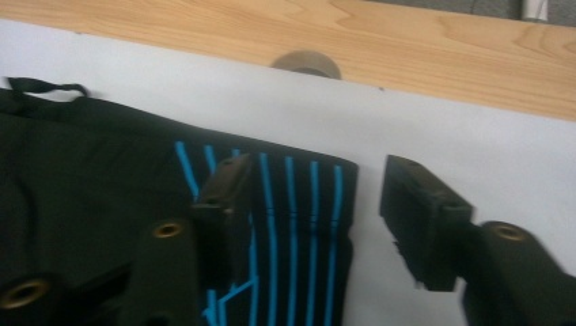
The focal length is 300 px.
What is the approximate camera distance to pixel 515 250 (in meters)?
0.061

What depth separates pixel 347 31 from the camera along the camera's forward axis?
211 millimetres

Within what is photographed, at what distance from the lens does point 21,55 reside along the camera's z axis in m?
0.190

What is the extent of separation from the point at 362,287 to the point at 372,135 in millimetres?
73

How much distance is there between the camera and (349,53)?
202 mm

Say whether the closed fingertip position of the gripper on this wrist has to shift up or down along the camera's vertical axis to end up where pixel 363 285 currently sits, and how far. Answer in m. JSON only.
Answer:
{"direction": "down", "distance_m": 0.044}

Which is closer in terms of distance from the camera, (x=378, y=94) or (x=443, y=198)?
(x=443, y=198)

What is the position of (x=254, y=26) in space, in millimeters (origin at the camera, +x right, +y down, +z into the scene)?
(-24, -101, 219)

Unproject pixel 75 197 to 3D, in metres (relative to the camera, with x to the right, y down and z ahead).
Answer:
(-0.081, 0.013, 0.112)

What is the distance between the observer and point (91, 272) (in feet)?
0.315

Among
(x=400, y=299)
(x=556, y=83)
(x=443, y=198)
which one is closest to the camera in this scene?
(x=443, y=198)

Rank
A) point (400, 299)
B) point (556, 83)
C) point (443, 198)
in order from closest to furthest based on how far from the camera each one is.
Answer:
point (443, 198) < point (400, 299) < point (556, 83)

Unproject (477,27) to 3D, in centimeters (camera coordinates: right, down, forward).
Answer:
(13.3, -9.5, 20.6)

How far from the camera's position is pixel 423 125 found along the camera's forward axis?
15.1cm

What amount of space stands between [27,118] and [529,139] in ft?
0.787

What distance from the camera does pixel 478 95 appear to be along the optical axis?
18.2cm

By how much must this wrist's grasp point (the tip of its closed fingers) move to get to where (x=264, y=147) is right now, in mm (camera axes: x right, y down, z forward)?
(-19, -13, 12)

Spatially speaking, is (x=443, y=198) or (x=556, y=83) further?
(x=556, y=83)

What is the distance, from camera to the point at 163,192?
0.111m

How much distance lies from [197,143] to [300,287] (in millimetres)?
68

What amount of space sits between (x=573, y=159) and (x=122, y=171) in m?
0.201

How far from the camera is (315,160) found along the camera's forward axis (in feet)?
0.333

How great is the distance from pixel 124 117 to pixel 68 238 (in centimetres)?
5.6

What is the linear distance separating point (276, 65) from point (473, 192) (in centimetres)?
13.9

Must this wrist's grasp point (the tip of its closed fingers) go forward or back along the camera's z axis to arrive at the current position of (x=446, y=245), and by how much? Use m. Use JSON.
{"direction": "back", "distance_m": 0.039}

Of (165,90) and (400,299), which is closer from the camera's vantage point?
(400,299)

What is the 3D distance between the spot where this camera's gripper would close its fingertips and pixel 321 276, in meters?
0.038
